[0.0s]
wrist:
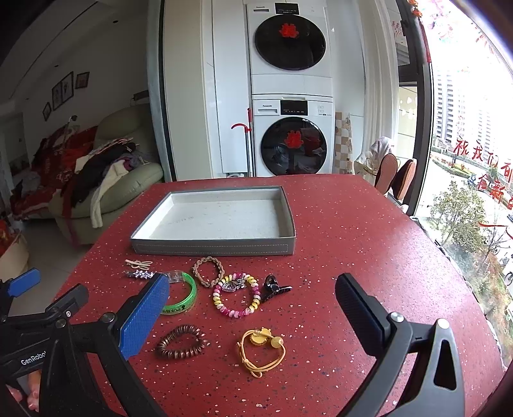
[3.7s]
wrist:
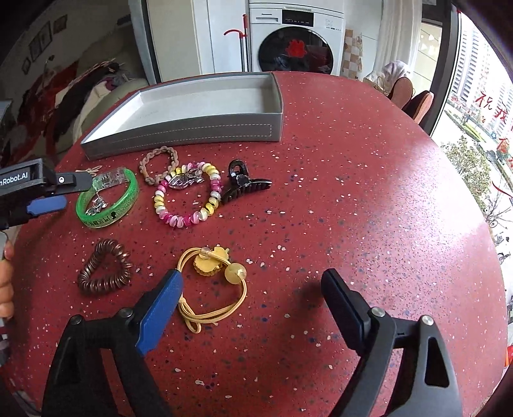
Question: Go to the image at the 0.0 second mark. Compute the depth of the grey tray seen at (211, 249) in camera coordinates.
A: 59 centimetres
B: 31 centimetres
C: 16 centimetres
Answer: B

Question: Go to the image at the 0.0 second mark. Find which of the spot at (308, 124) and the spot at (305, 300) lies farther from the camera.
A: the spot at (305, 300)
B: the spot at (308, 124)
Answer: B

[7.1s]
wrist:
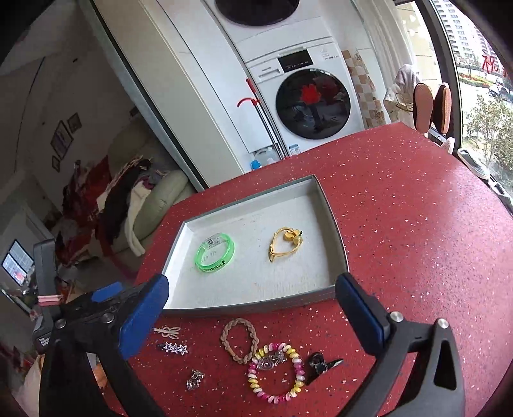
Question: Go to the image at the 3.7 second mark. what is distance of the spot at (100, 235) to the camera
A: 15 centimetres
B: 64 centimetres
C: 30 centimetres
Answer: A

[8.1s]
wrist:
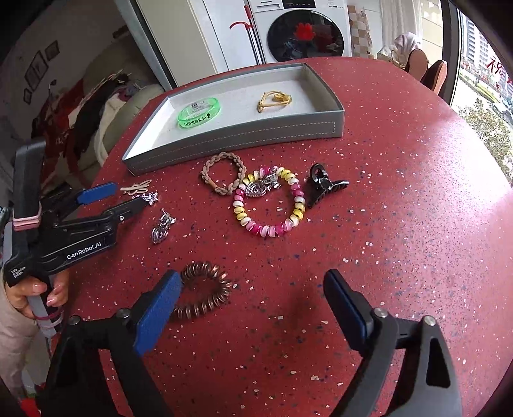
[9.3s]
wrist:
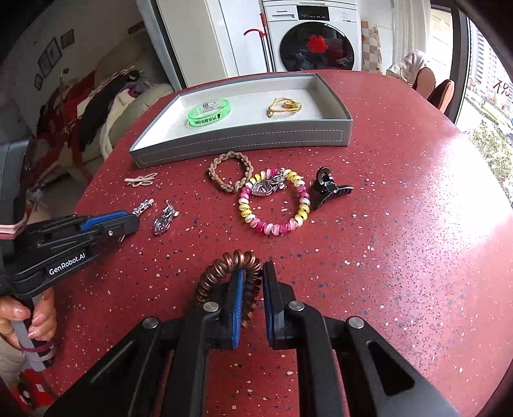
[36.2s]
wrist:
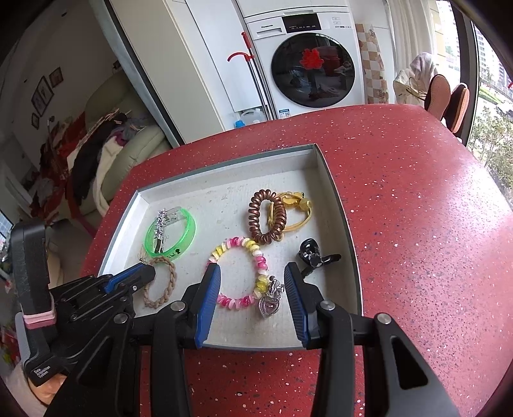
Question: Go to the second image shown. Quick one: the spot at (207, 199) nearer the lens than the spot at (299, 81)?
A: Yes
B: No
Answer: A

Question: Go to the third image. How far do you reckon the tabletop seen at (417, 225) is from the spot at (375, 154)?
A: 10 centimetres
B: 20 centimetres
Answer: B

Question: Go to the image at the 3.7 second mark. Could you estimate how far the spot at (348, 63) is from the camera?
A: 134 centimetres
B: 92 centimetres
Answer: B

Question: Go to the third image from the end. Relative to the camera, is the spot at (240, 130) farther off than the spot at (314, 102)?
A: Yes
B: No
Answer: B

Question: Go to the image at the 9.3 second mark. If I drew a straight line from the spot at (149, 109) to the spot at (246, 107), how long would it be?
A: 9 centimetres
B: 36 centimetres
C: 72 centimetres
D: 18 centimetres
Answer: B

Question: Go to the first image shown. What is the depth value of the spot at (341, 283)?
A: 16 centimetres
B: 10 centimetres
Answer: B

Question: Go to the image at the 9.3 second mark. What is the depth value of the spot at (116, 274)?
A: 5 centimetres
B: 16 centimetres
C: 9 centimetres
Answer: B

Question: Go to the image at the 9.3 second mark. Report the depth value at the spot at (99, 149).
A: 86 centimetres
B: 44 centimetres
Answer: A

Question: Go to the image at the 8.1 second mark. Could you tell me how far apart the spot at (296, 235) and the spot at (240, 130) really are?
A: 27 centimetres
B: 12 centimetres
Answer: B

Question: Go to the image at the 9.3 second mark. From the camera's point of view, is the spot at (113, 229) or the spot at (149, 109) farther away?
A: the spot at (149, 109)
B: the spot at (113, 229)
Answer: A

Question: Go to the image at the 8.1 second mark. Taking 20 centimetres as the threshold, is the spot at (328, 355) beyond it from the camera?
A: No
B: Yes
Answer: A

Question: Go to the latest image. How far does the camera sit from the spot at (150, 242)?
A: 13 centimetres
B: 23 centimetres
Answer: B

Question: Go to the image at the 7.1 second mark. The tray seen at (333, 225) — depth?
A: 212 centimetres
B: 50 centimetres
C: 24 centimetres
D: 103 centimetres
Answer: C

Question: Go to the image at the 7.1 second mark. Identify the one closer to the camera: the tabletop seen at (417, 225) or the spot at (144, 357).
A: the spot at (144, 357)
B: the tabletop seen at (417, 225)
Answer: B

